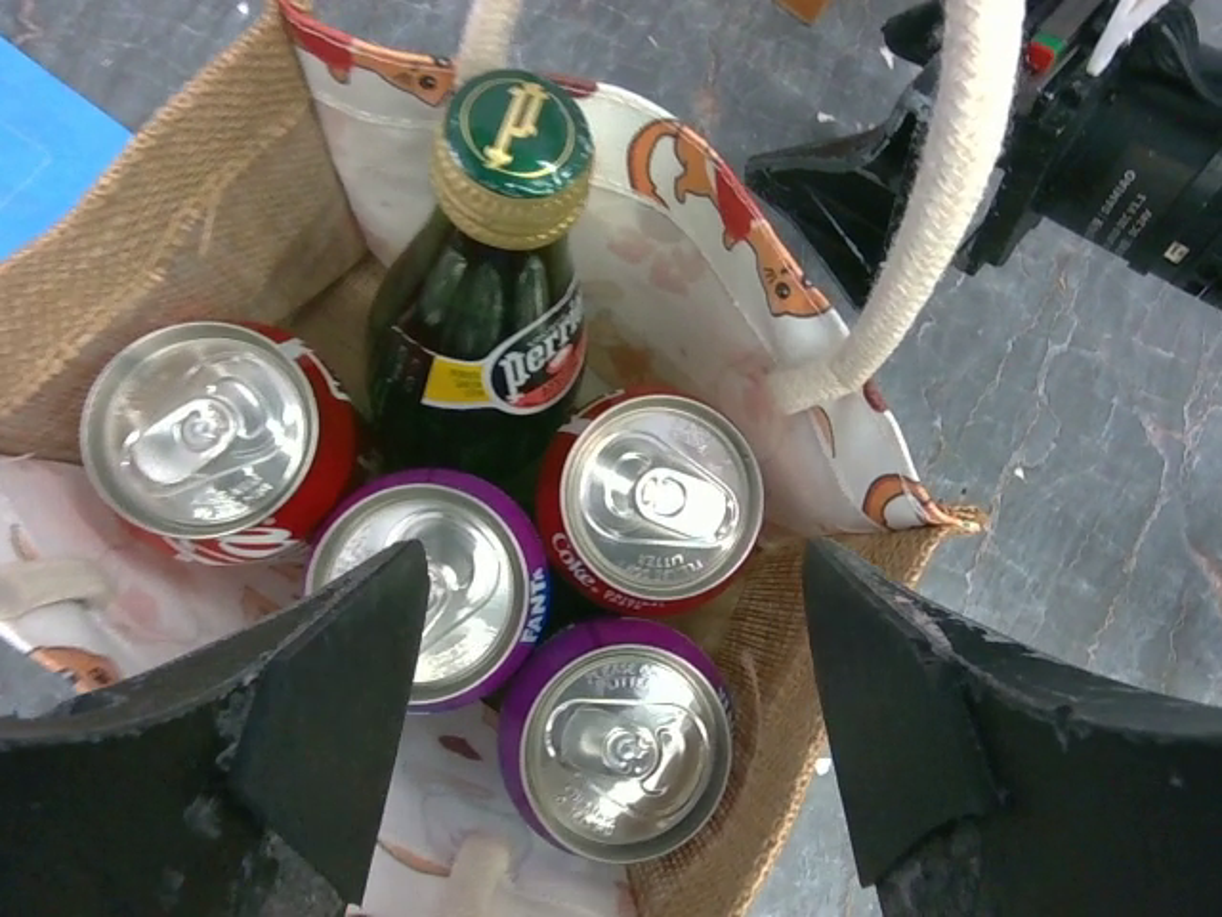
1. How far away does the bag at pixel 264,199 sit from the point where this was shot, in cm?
About 18.9 cm
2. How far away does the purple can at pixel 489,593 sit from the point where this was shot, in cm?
About 18.5 cm
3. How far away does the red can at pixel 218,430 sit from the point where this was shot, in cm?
About 17.8 cm
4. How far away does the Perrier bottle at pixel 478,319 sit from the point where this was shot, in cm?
About 16.5 cm
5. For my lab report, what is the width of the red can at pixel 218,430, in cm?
About 6.1 cm
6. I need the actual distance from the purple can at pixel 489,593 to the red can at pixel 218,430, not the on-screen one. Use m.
About 0.076 m
